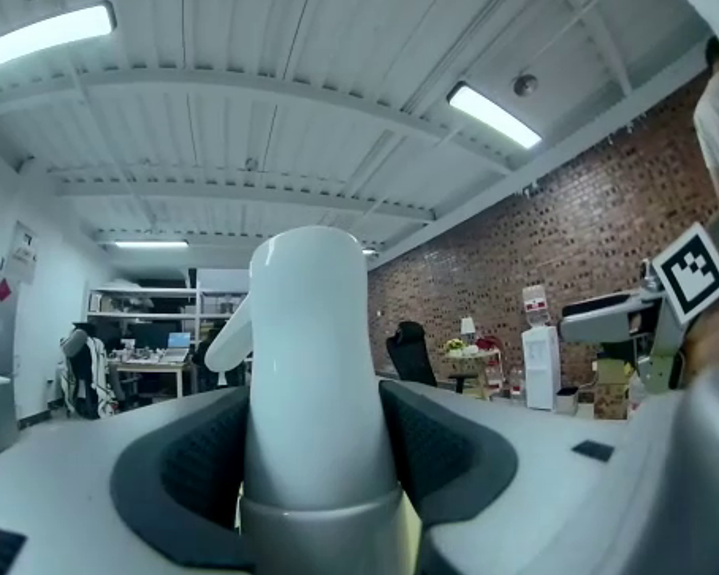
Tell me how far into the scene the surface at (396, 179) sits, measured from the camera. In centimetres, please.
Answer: 287.5 cm
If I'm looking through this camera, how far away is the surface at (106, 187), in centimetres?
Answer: 165.4 cm
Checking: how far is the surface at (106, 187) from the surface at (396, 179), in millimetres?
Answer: 3532 mm
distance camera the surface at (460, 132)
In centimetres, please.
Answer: 219.6 cm
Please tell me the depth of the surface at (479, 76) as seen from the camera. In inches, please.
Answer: 59.8 in
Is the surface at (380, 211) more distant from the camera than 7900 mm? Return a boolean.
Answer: False
